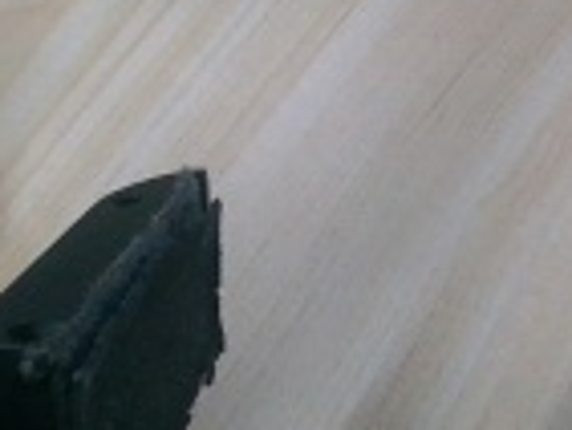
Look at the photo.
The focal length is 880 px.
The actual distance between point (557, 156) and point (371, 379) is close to 51 millimeters.
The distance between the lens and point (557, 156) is 150 millimeters.
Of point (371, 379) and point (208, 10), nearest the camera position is point (371, 379).
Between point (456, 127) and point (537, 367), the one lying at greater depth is point (456, 127).
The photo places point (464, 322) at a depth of 140 millimeters.
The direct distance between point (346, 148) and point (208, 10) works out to 42 millimeters.
